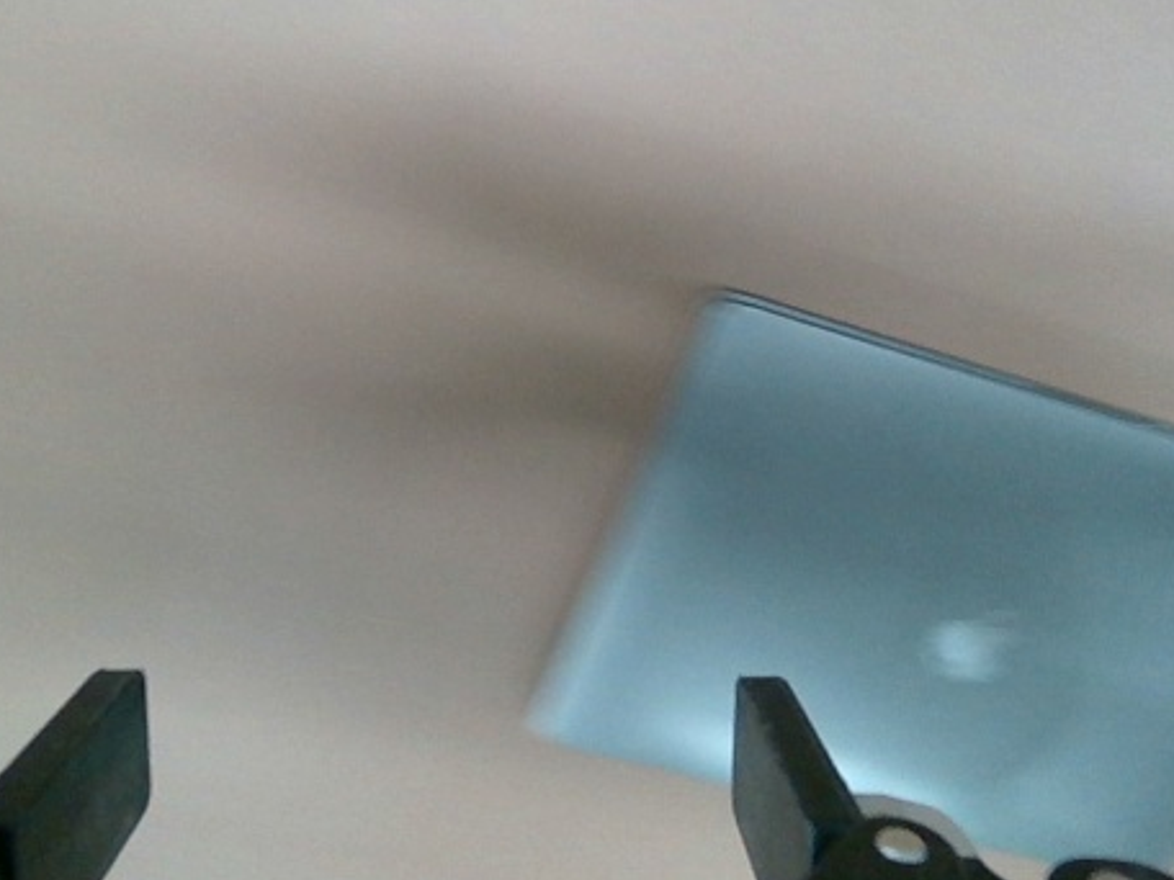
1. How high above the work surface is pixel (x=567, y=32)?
about 0.0 inches
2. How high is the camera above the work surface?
about 13.1 inches
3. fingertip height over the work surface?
about 7.9 inches
